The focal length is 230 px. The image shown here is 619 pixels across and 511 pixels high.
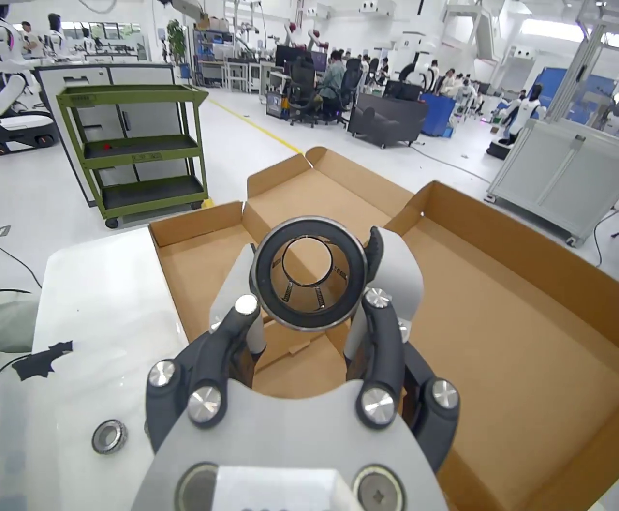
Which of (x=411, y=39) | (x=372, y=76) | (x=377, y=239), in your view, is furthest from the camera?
(x=372, y=76)

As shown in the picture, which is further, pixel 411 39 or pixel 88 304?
pixel 411 39

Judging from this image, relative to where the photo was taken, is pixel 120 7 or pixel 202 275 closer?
pixel 202 275

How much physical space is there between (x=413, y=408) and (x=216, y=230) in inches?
22.04

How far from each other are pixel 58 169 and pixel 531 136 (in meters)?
4.236

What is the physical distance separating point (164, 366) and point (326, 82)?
4447mm

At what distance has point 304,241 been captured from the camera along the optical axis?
45.3 cm

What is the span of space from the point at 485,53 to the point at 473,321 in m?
6.819

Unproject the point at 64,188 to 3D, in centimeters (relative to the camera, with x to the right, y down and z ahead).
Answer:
(-191.1, -45.3, 175.1)

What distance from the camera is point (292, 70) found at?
3306 millimetres

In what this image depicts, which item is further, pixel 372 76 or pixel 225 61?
pixel 225 61

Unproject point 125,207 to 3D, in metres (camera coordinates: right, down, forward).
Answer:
(-1.090, -0.230, 1.391)

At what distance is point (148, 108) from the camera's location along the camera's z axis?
1.420 m

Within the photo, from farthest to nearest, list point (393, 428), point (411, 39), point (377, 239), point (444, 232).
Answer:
point (411, 39) → point (444, 232) → point (377, 239) → point (393, 428)

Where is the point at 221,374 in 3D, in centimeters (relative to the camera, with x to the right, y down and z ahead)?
(-2.3, 3.7, 6.5)

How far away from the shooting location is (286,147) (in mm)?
2752

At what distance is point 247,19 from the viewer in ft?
16.170

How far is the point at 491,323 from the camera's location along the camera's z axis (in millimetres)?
254

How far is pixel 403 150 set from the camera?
131.15 inches

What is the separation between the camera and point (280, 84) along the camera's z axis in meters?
3.625

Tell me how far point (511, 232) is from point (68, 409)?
60.0cm

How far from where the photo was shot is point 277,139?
296.7 centimetres

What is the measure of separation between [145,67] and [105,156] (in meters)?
0.593
